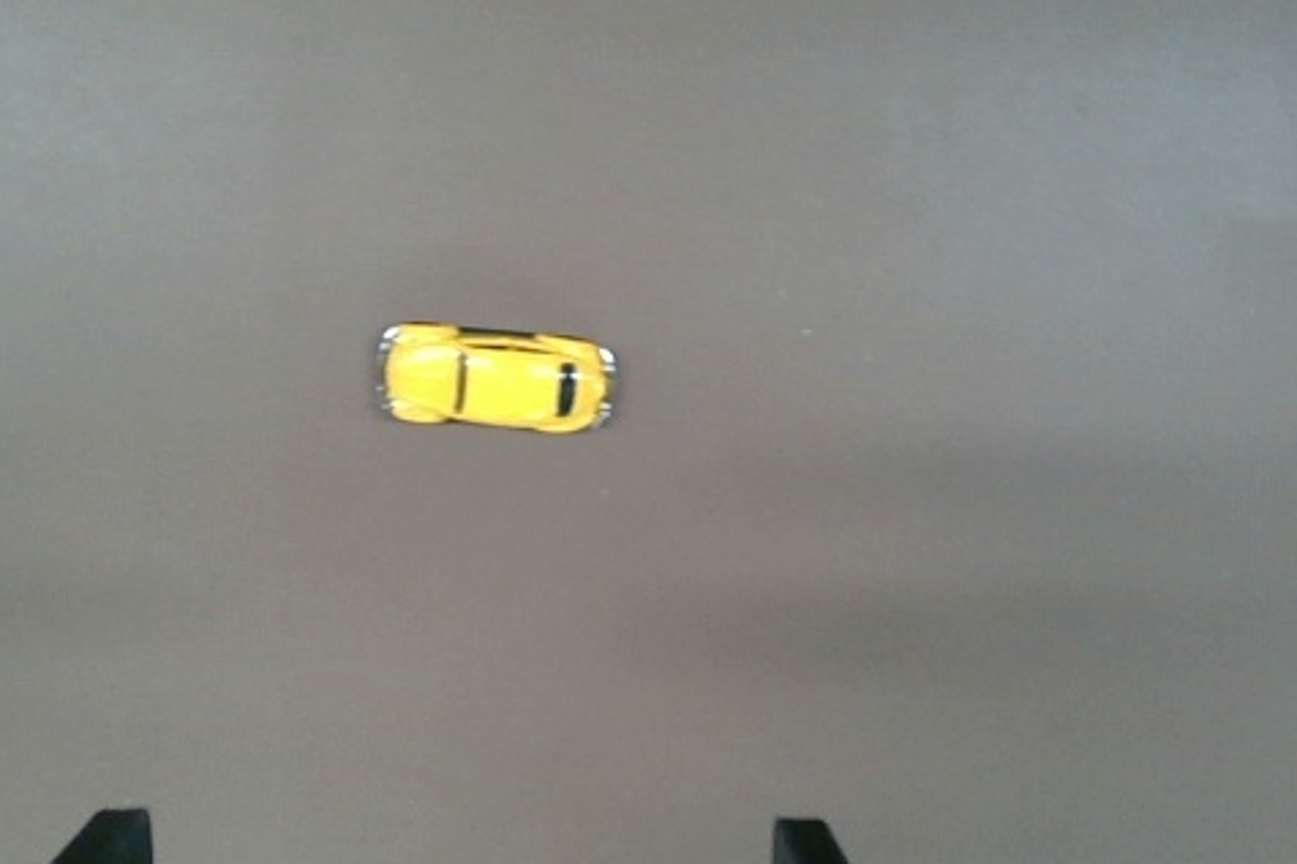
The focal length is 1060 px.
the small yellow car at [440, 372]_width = 4.6 centimetres.
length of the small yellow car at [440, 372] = 11.4 centimetres.
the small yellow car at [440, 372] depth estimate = 49.6 centimetres.
